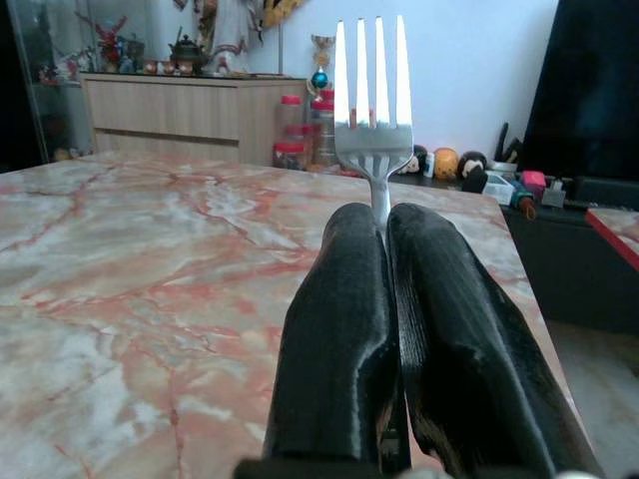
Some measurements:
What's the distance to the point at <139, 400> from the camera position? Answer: About 25.7cm
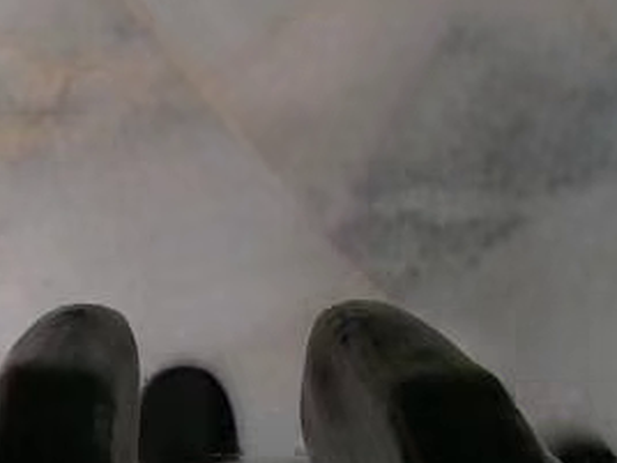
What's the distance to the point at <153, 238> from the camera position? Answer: About 64.1cm
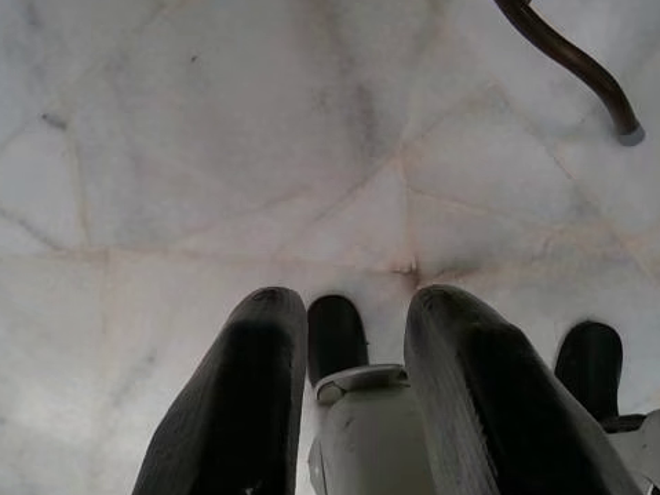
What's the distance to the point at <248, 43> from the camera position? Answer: About 66.4cm
